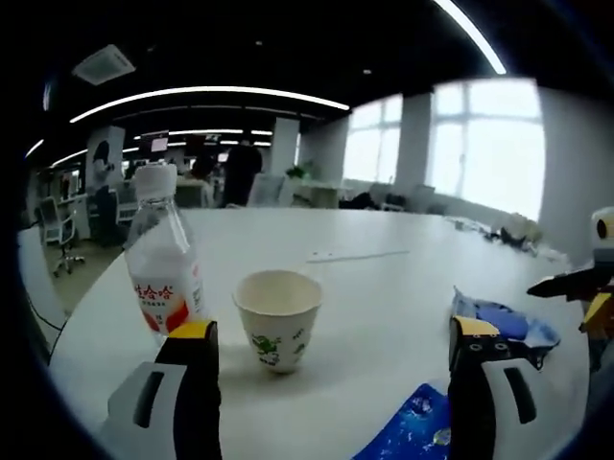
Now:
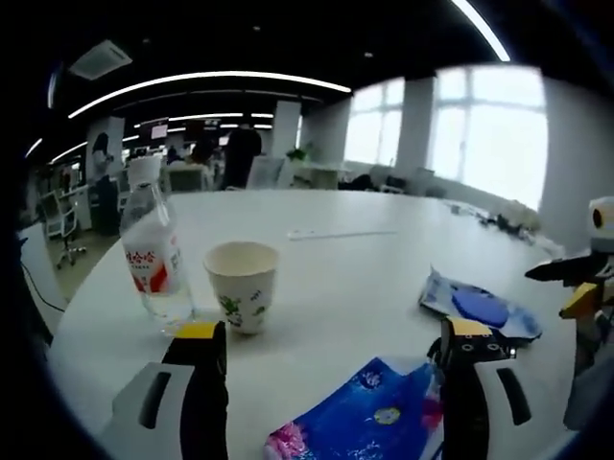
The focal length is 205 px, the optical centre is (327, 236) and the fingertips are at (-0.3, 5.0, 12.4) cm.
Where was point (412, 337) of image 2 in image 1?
[442, 359]
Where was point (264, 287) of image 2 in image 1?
[306, 324]
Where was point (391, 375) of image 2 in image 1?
[439, 397]
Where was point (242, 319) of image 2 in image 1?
[279, 358]
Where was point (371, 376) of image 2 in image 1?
[421, 401]
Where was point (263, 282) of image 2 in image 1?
[306, 319]
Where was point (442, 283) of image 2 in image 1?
[467, 303]
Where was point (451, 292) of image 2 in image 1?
[475, 311]
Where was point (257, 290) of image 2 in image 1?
[300, 328]
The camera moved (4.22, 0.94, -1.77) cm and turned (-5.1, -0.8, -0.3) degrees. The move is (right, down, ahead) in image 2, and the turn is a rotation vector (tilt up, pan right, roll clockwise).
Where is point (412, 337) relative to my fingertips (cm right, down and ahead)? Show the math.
Same point in image 1: (442, 359)
Lens distortion: too large to triangulate
Depth by eye ≈ 20.2 cm
Right of the camera ≈ 9.8 cm
Down from the camera ≈ 11.8 cm
From the fingertips = (right, down, depth) − fingertips = (9.8, 11.8, 20.2) − (-0.3, 5.0, 12.4) = (10.1, 6.8, 7.8) cm
If I closed now, would that point be between the fingertips? no
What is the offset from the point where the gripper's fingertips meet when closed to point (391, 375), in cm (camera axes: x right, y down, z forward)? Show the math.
Same point in image 1: (439, 397)
Lens distortion: too large to triangulate
Depth by eye ≈ 14.2 cm
Right of the camera ≈ 5.6 cm
Down from the camera ≈ 12.2 cm
From the fingertips = (right, down, depth) − fingertips = (5.6, 12.2, 14.2) − (-0.3, 5.0, 12.4) = (5.9, 7.2, 1.8) cm
If I closed now, would that point be between the fingertips? no
